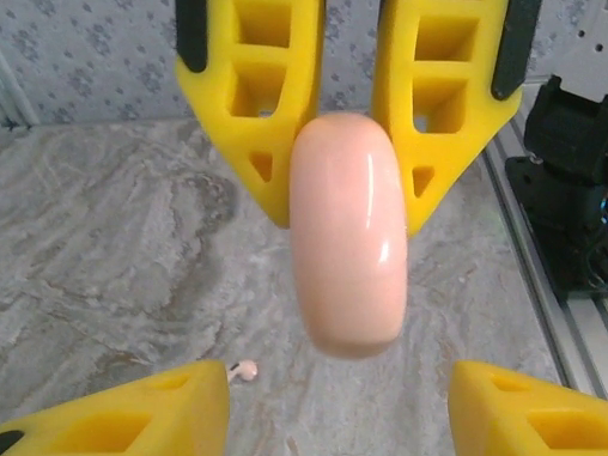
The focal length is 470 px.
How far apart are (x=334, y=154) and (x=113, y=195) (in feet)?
1.80

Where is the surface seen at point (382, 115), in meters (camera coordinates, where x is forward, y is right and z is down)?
(0.093, 0.016, -0.023)

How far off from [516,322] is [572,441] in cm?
34.9

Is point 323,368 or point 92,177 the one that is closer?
point 323,368

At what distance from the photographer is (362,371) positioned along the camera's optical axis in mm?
370

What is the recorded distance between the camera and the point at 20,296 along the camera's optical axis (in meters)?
0.47

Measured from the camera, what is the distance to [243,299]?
438mm

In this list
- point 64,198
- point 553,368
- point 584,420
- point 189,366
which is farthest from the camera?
point 64,198

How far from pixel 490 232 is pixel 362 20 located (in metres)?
0.37

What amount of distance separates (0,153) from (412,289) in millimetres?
608

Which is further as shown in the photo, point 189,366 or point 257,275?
point 257,275

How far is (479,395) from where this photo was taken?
0.239 ft

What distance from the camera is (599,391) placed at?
13.17 inches

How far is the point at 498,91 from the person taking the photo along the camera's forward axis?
85mm

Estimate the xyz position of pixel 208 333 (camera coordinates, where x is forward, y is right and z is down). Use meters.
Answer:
(0.415, -0.082, 0.091)

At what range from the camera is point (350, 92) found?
2.390 ft

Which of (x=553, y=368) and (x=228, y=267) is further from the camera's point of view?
(x=228, y=267)

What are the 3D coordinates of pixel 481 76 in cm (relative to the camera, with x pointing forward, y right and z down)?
(8.5, 3.3, -2.9)

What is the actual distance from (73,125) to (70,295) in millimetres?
356

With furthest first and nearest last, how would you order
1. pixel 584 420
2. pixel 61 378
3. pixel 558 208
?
pixel 558 208, pixel 61 378, pixel 584 420

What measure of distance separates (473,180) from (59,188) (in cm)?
50.5

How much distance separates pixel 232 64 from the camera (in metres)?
0.09

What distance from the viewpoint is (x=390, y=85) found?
0.286ft
